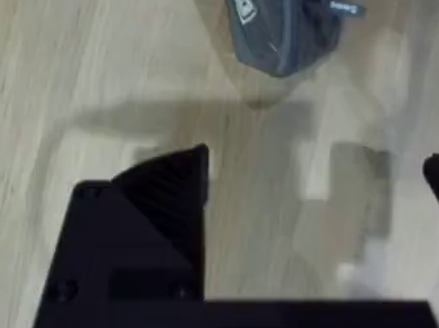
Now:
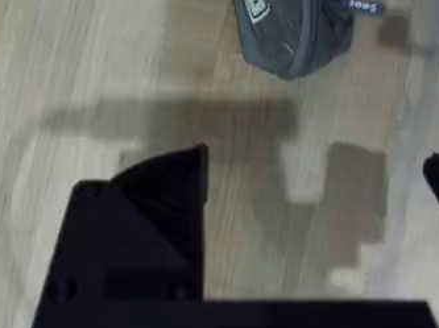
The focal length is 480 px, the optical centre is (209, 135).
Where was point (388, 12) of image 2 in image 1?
[371, 13]
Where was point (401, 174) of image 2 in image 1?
[388, 169]
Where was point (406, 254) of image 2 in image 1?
[392, 246]
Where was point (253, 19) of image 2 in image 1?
[243, 20]
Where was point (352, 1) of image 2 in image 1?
[333, 3]
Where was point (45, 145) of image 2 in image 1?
[51, 140]
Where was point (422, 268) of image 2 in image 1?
[408, 259]
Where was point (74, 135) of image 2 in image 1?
[76, 129]
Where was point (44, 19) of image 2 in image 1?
[49, 20]
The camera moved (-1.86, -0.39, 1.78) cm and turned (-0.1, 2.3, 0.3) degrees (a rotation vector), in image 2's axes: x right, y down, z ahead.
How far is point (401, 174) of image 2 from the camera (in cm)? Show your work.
In image 1: (388, 169)
Lens distortion: small
Without the rotation = (388, 169) rotated by (0.1, -2.3, -0.3) degrees = (367, 167)
Disparity in x = 367 - 401 = -34 px
Pixels from centre = 367 - 209 = 158 px
Depth = (focal length * move right - pixels from centre * move ahead) / disparity = (480 * (-1.86) - 158 * 1.78) / (-34) = (-892.8 - 281.24) / (-34) = -1174.04 / (-34) = 34.5 cm
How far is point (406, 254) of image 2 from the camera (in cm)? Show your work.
In image 1: (392, 246)
Lens distortion: small
Without the rotation = (392, 246) rotated by (0.1, -2.3, -0.3) degrees = (371, 243)
Disparity in x = 371 - 406 = -35 px
Pixels from centre = 371 - 209 = 162 px
Depth = (focal length * move right - pixels from centre * move ahead) / disparity = (480 * (-1.86) - 162 * 1.78) / (-35) = (-892.8 - 288.36) / (-35) = -1181.16 / (-35) = 33.7 cm
